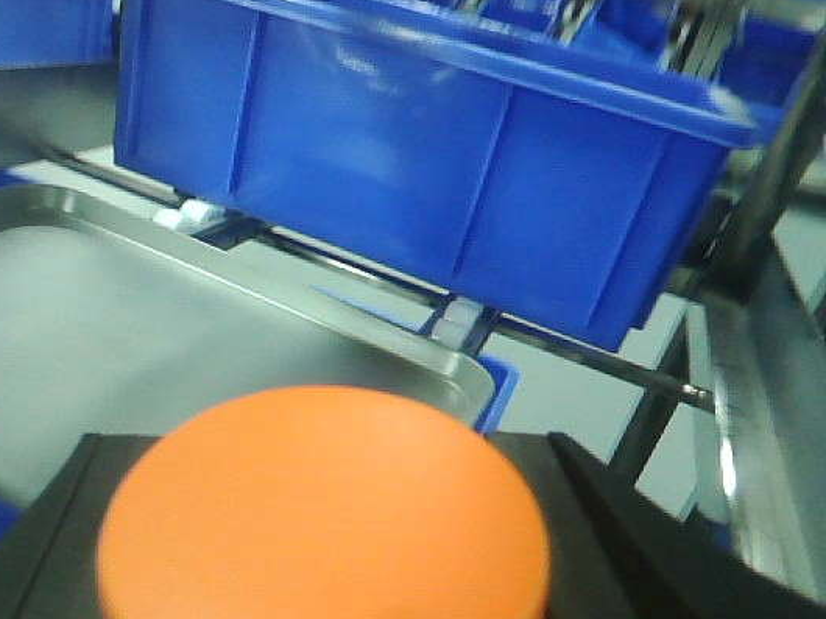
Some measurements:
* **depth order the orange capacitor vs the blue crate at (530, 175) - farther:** the blue crate
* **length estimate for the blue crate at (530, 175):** 18 in
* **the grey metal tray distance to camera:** 16 in
